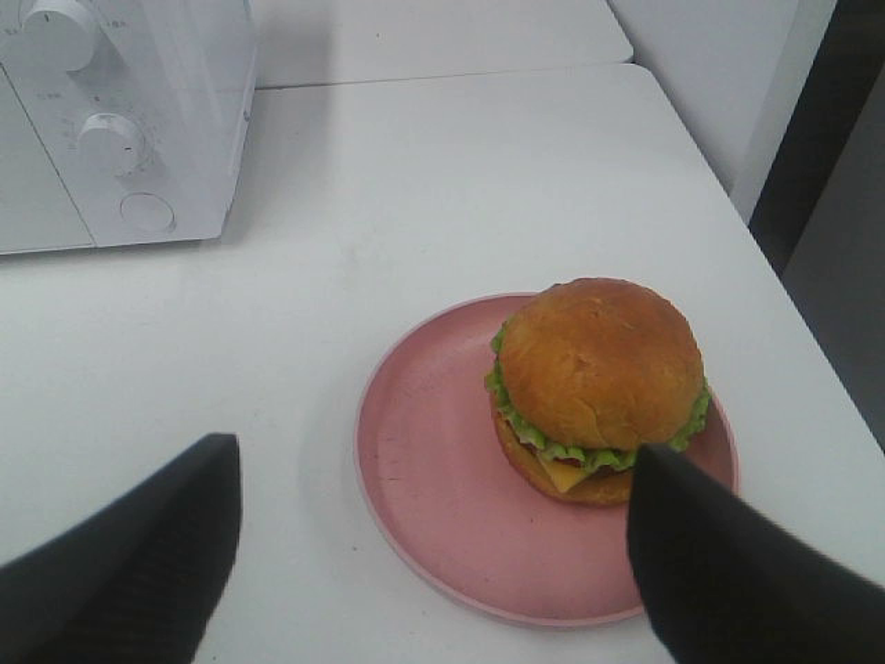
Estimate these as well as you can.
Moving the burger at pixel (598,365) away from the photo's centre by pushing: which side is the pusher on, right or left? left
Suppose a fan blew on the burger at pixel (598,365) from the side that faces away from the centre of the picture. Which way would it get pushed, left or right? left
